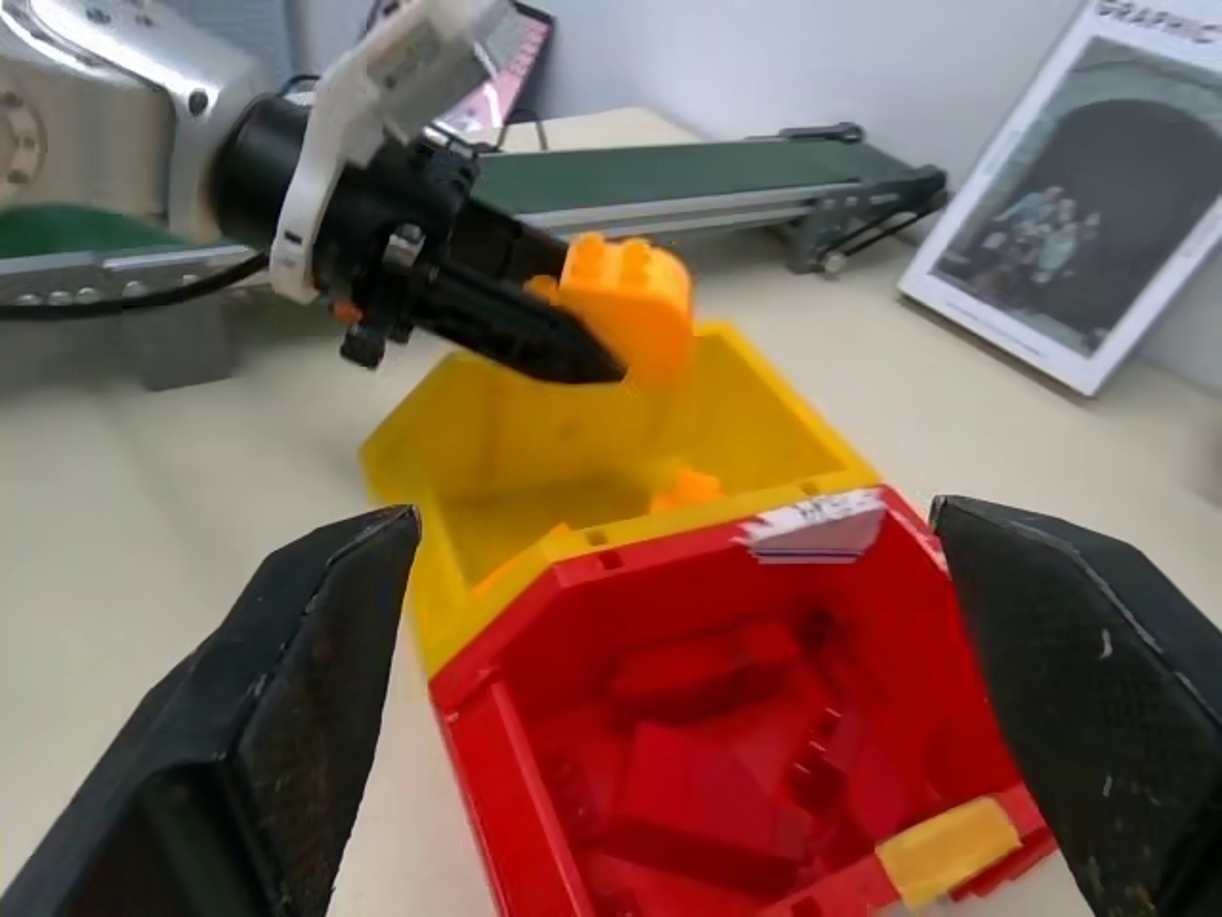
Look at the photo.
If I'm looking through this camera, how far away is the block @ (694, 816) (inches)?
8.8 inches
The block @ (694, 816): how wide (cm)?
3.8 centimetres
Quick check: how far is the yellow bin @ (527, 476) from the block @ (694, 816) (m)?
0.167 metres
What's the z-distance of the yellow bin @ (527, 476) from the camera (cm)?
34.4 centimetres
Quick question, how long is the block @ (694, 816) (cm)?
5.9 centimetres
